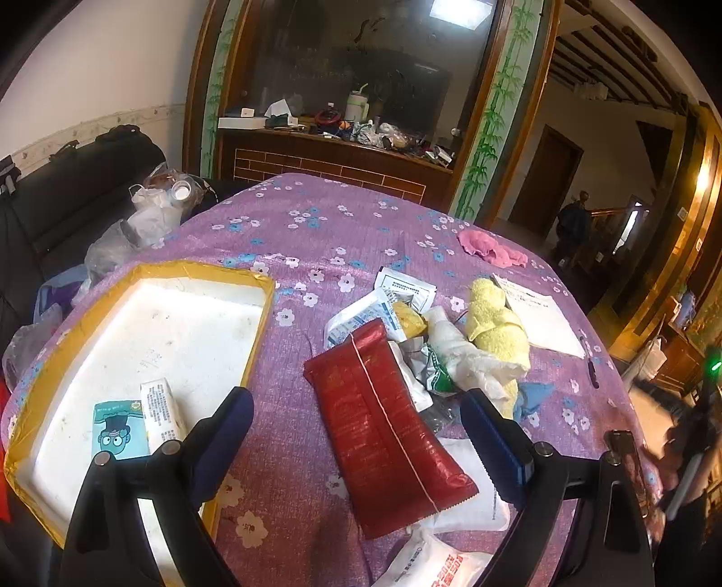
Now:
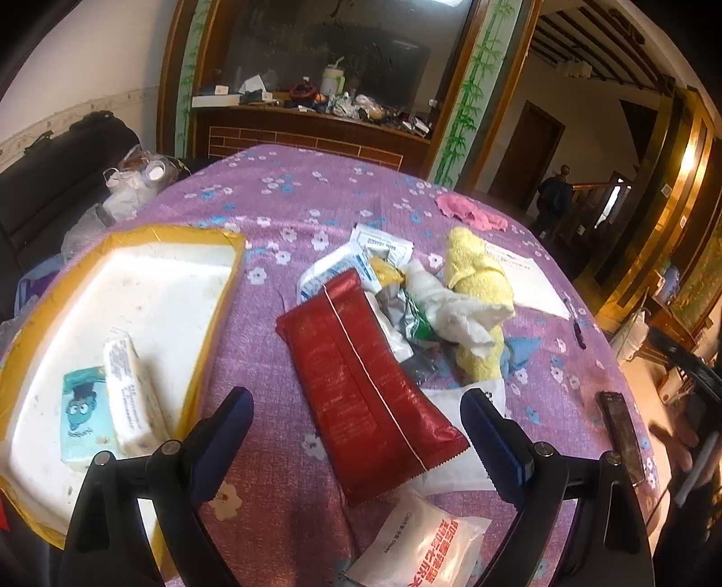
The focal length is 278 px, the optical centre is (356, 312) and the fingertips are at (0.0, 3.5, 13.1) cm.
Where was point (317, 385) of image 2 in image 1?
[343, 432]
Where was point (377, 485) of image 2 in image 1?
[392, 522]
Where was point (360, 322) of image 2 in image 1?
[385, 375]
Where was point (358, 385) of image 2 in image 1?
[380, 434]
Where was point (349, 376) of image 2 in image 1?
[373, 426]
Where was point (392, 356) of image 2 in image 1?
[414, 408]
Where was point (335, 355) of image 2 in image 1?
[361, 405]
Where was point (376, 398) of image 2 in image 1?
[396, 446]
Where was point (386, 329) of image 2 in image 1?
[409, 381]
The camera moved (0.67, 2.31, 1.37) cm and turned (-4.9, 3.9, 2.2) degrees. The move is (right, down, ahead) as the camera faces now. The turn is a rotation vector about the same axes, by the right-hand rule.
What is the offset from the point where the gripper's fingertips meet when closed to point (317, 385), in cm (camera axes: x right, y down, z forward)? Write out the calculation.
Same point in image 1: (343, 432)
Lens distortion: too large to triangulate
Depth by eye ≈ 18.9 cm
Right of the camera = (x - centre x) × depth / focal length = (317 - 356) × 18.9 / 278 = -2.7 cm
Down from the camera = (y - centre y) × depth / focal length = (385 - 312) × 18.9 / 278 = 5.0 cm
From the fingertips = (right, down, depth) - fingertips = (-2.7, 5.0, 18.9) - (0.0, 3.5, 13.1) = (-2.7, 1.5, 5.8) cm
If I closed now, would that point be between the fingertips? no
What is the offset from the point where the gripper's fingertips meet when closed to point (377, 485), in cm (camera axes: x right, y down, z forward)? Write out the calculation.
Same point in image 1: (392, 522)
Lens distortion: too large to triangulate
Depth by eye ≈ 15.0 cm
Right of the camera ≈ 1.3 cm
Down from the camera ≈ 10.9 cm
From the fingertips = (right, down, depth) - fingertips = (1.3, 10.9, 15.0) - (0.0, 3.5, 13.1) = (1.3, 7.4, 1.9) cm
If I closed now, would that point be between the fingertips? no
